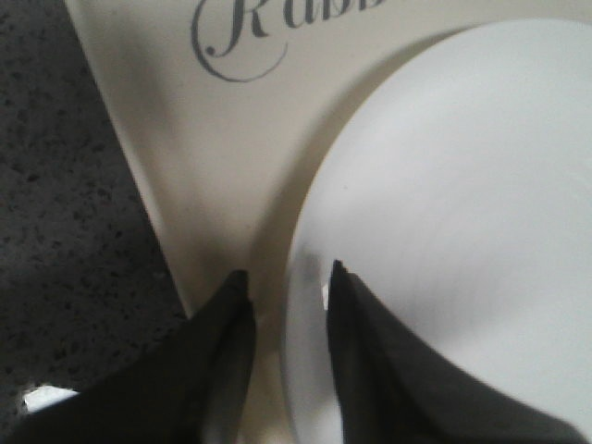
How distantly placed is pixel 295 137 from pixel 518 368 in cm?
10.6

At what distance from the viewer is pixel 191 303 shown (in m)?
0.129

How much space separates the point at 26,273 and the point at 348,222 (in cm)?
8.9

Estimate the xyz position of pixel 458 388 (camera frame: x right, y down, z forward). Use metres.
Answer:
(0.025, 0.028, 0.070)

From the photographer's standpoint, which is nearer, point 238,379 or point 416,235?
point 238,379

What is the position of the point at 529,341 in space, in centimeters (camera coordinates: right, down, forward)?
(7.8, 4.7, 15.4)

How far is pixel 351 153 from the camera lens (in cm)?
13.1

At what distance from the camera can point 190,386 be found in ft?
0.227

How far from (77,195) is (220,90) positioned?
5.0 centimetres

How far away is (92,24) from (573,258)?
169mm

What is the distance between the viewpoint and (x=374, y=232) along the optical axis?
0.140 m

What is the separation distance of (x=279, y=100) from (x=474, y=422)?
10.1 centimetres

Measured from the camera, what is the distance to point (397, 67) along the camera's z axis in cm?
14.7

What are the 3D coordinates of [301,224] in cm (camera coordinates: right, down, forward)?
(0.1, 0.6, 12.1)

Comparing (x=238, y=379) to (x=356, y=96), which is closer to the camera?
(x=238, y=379)

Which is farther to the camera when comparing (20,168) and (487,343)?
(487,343)

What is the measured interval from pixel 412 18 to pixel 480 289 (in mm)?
92

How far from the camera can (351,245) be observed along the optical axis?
13.8 centimetres

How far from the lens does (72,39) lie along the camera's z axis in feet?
0.415

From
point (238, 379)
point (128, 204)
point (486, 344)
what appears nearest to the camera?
point (238, 379)

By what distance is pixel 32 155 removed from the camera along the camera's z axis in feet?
0.401

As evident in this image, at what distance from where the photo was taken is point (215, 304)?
3.99 inches

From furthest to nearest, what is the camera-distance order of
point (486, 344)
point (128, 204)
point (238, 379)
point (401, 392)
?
point (486, 344) > point (128, 204) > point (238, 379) > point (401, 392)
